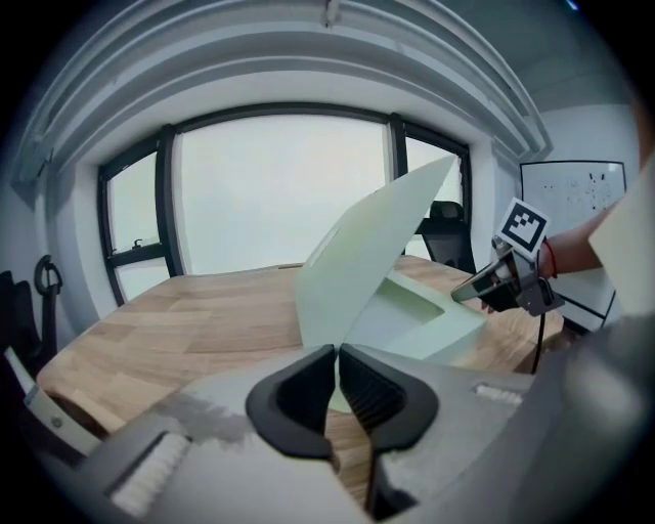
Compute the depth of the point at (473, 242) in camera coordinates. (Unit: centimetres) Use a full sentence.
The point at (473, 242) appears at a camera distance of 120.6 centimeters.
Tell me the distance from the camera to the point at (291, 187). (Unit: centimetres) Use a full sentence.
The point at (291, 187) has a depth from the camera of 93.2 centimeters.
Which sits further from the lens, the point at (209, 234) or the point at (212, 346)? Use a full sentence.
Comparing the point at (209, 234) and the point at (212, 346), the more distant object is the point at (209, 234).
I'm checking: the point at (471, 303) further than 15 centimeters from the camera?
yep
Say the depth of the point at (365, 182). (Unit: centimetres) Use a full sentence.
From the viewpoint of this photo, the point at (365, 182) is 101.3 centimeters away.
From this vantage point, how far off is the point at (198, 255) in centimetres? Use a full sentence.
The point at (198, 255) sits 90.9 centimeters from the camera.
